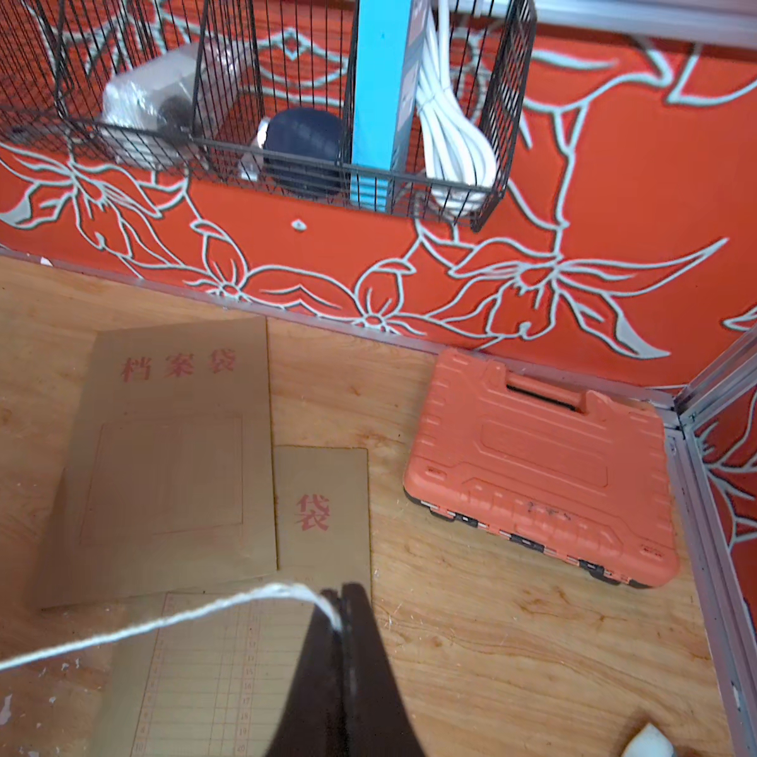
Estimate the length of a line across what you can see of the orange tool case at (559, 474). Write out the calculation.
True span ≈ 26.5 cm
Opposite edges: (418, 432), (671, 507)
Span in pixels = √((671 − 418)² + (507 − 432)²) = 264 px
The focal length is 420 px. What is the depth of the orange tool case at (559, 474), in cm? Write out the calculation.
Depth = focal length × true span / span in pixels = 420 × 26.5 / 264 = 42.2 cm
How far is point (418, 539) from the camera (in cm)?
46.1
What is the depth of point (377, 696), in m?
0.064
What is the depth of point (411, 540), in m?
0.459
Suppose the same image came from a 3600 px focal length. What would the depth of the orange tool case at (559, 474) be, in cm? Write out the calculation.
Depth = focal length × true span / span in pixels = 3600 × 26.5 / 264 = 361.4 cm
